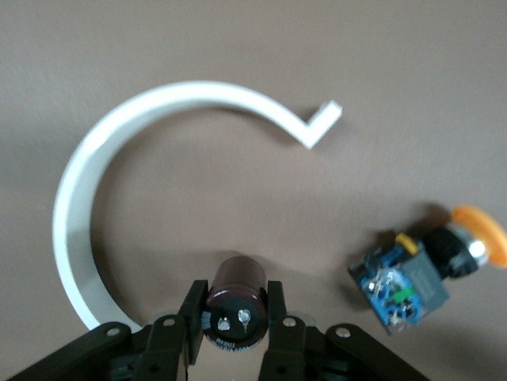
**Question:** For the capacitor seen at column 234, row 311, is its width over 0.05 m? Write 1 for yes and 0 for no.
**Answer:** 0

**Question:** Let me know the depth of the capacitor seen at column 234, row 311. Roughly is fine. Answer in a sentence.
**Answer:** The camera sees the capacitor seen at column 234, row 311 at a depth of 5 in.

